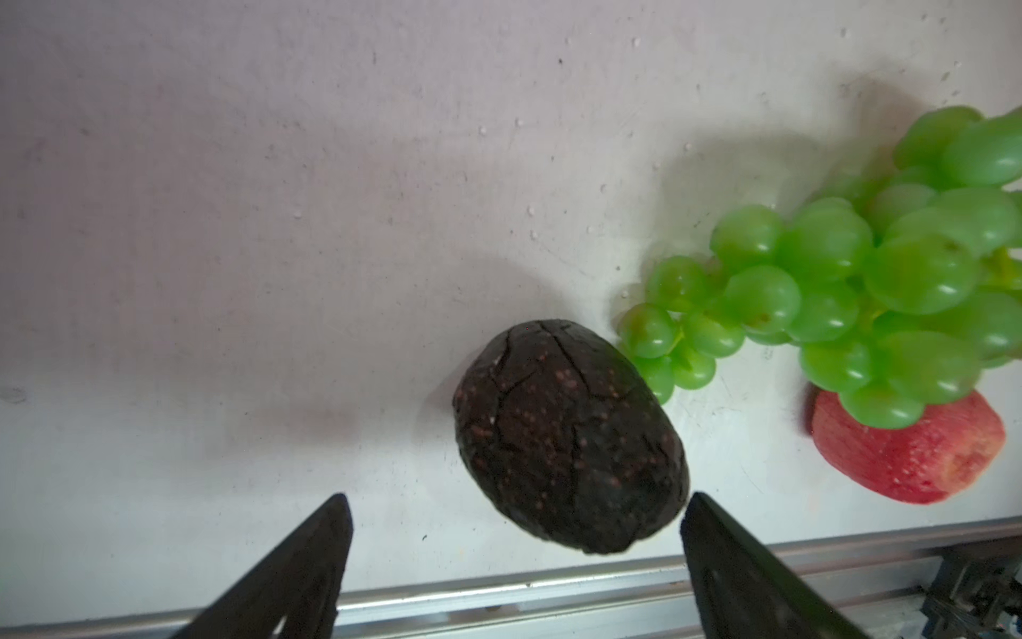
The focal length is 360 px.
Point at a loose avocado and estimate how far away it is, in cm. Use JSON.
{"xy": [570, 437], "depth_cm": 8.1}
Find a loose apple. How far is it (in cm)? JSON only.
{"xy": [912, 465], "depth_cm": 13.7}
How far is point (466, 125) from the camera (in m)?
0.106
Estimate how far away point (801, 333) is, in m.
0.102
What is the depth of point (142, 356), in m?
0.100
